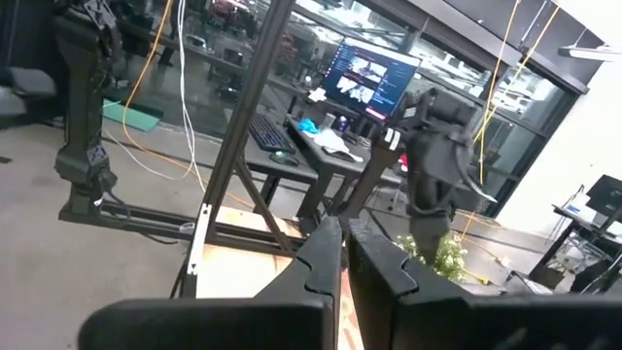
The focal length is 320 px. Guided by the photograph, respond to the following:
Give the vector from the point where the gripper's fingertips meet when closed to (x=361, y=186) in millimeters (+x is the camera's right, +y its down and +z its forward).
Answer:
(99, 10, 670)

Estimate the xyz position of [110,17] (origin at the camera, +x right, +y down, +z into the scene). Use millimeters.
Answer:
(-336, -254, 505)

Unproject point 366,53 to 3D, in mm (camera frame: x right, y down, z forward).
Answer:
(237, -573, 1489)

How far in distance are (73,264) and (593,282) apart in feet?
13.013

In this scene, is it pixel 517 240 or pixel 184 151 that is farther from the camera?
pixel 517 240

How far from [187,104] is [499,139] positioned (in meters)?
4.386

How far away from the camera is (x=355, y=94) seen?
1489mm

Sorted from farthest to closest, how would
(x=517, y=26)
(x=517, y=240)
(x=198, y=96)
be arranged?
(x=517, y=240)
(x=517, y=26)
(x=198, y=96)

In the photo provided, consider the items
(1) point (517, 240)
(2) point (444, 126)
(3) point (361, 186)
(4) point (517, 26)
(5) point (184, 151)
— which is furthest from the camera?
(1) point (517, 240)

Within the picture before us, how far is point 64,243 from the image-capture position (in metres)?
1.553

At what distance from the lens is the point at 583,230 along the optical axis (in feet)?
9.722

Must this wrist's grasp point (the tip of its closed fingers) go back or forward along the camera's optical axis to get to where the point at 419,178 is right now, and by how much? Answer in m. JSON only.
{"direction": "forward", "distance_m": 0.347}

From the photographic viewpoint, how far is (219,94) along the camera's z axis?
3.424 metres

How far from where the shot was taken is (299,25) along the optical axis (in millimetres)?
3425

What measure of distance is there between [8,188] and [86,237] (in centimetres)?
55.2

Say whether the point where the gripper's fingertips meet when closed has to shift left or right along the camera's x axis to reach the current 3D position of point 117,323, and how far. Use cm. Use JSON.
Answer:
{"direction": "left", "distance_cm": 3.3}

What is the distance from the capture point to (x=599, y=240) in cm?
275.7

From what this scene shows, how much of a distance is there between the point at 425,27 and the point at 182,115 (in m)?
2.944

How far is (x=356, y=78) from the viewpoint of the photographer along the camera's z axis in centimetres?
150.5

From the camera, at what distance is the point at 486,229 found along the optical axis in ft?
15.302

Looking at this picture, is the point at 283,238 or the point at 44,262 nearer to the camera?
the point at 283,238

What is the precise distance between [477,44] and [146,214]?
166.20 inches

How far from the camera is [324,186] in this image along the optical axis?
4.415 ft

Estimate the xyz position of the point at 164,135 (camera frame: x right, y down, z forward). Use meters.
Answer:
(-1.533, -0.393, 3.153)

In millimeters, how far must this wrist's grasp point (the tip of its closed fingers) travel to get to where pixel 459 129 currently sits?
361

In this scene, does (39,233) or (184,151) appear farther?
(184,151)

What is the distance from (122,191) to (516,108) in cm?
497.3
